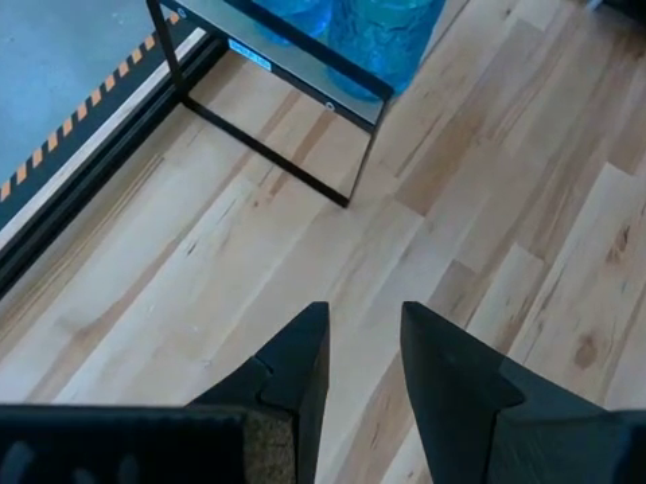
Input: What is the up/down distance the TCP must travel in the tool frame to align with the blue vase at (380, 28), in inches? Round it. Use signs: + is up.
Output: +3
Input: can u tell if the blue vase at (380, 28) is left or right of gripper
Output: right
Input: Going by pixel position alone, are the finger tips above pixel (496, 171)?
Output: no
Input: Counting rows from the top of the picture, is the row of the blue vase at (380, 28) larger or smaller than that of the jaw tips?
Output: smaller
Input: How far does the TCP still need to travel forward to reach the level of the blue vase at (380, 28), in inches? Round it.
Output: 7
